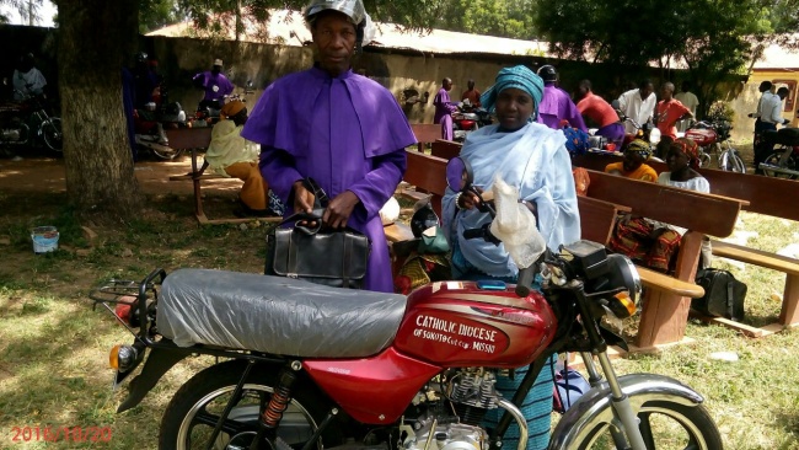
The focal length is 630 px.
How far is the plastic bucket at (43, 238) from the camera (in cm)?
539.5
